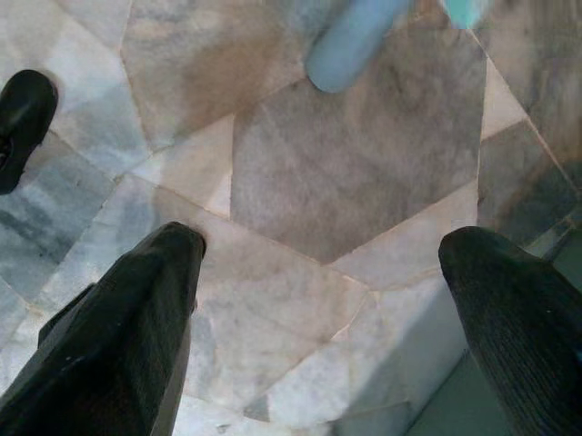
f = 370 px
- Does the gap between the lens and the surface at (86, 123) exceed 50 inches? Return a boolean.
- false
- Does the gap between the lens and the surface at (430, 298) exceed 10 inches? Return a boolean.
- true
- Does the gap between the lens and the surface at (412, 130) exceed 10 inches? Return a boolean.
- true
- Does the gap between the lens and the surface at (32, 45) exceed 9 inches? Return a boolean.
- true
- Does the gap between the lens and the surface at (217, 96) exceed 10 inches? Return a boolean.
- true
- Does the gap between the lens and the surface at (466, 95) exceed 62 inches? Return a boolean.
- false
